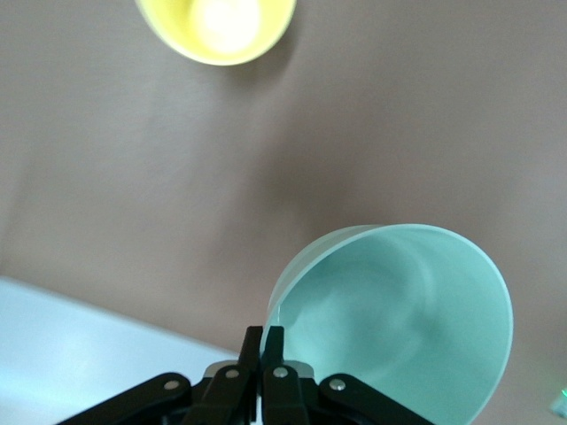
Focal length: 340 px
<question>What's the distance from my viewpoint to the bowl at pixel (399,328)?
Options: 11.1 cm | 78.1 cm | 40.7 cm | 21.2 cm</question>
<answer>21.2 cm</answer>
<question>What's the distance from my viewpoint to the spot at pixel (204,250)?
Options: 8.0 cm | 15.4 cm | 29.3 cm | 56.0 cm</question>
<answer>29.3 cm</answer>
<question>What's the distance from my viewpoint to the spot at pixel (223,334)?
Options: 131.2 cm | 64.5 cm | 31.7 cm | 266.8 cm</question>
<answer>31.7 cm</answer>
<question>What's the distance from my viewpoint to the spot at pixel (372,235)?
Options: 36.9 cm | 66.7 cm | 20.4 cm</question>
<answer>20.4 cm</answer>
